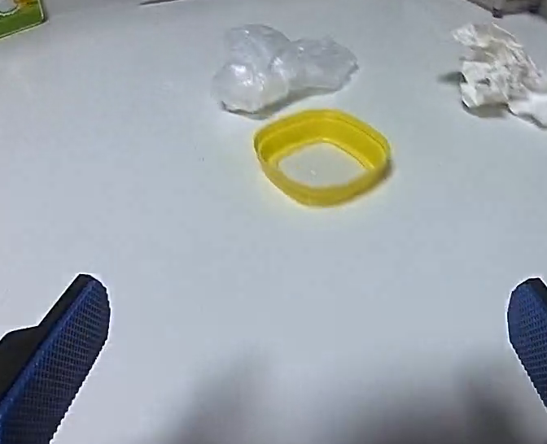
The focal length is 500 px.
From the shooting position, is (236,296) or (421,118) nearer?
(236,296)

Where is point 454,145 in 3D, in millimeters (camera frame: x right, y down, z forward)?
(121, -49, 315)

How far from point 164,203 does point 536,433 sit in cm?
22.1

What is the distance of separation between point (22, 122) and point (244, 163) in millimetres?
185

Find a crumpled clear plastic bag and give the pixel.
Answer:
[282,69]

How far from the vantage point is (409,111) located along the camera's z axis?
0.348 metres

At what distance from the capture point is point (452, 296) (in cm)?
22.7

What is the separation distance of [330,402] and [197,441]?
0.178 ft

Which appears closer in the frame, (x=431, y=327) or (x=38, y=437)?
(x=38, y=437)

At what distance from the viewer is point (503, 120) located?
13.32 inches

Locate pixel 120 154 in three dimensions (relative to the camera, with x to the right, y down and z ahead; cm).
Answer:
(-10.0, -4.2, 31.3)

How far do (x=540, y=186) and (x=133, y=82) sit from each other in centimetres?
31.3

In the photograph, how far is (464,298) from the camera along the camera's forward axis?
22.5 cm

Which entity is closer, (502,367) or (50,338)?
(50,338)

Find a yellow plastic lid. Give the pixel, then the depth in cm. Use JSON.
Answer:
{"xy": [322, 156], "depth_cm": 30.8}

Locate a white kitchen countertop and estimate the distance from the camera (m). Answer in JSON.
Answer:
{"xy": [147, 248], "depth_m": 0.254}

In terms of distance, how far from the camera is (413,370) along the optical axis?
0.200 m

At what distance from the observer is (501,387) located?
189mm

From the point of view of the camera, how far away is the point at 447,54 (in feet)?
1.381

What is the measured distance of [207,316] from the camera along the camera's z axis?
8.80 inches

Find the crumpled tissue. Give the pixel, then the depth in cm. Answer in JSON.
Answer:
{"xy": [518, 77], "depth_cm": 32.7}
